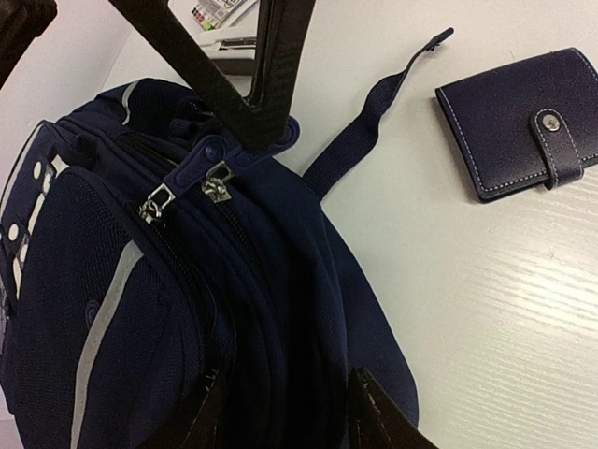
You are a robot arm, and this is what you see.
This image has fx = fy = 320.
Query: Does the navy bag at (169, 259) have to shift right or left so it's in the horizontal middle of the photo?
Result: right
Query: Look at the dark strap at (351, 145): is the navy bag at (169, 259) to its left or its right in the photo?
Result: left
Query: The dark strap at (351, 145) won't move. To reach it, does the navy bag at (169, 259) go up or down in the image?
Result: up
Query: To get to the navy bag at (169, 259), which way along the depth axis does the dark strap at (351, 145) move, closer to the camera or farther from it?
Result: closer
